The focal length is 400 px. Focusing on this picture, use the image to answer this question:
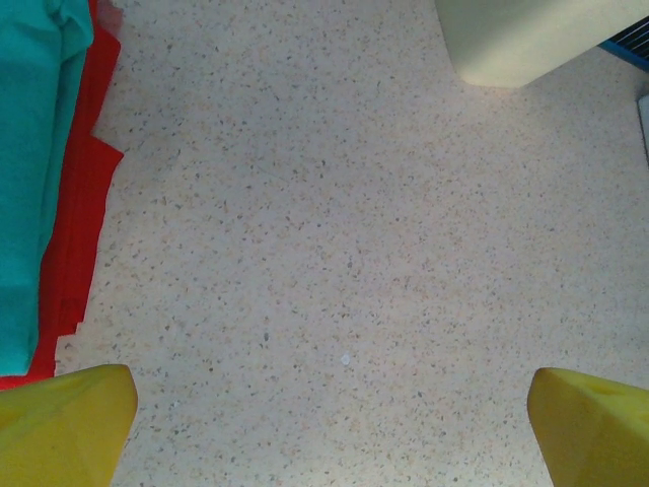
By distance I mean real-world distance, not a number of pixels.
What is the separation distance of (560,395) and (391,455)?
245mm

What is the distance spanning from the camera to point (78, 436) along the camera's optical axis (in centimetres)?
7.4

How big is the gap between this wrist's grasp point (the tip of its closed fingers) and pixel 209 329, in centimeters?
17.9

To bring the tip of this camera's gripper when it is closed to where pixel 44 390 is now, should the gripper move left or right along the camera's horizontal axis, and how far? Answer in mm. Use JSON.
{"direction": "left", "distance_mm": 56}

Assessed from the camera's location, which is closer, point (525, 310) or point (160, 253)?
point (160, 253)

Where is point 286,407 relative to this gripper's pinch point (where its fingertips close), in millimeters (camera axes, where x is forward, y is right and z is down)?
(172, -27, 77)

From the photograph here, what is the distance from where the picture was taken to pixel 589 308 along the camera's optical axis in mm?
425

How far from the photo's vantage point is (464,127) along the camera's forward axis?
0.39 metres

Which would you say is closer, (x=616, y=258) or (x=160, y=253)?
(x=160, y=253)

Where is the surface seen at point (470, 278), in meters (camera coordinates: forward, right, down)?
(0.357, 0.132, 0.032)

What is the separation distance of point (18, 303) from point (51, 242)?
0.04 m

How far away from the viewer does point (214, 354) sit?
25.2cm

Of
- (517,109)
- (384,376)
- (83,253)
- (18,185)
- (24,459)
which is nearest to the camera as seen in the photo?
(24,459)

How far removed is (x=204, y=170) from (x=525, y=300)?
319 millimetres

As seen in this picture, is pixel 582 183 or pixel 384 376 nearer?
pixel 384 376

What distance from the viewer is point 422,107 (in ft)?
1.23

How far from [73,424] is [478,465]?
13.33 inches

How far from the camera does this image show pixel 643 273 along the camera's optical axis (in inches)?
19.03

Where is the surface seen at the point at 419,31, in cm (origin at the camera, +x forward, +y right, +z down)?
(39.2, 9.5, -21.1)

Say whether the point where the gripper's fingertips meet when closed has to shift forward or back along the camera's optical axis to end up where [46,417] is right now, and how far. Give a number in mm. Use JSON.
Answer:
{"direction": "back", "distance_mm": 27}

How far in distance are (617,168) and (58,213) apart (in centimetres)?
60.1

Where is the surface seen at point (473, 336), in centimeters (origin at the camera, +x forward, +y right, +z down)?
(34.5, 13.0, 8.2)

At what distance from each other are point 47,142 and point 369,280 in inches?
8.78

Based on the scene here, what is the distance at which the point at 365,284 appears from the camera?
0.31 meters

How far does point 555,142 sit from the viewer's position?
455mm

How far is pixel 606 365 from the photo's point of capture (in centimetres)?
42.0

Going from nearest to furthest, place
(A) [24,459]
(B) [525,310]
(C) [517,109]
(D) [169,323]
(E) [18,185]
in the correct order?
(A) [24,459] < (E) [18,185] < (D) [169,323] < (B) [525,310] < (C) [517,109]
